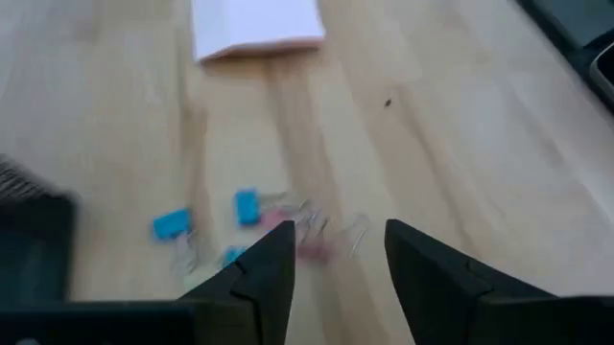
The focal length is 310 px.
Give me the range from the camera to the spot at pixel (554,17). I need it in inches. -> 8.5 in
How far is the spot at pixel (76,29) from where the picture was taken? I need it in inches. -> 7.9 in
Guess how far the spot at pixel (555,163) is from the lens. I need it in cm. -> 16.0 cm
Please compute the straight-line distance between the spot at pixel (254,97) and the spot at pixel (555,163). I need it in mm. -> 165 mm
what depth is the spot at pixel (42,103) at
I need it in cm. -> 17.1 cm
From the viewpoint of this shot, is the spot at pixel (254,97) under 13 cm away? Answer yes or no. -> No
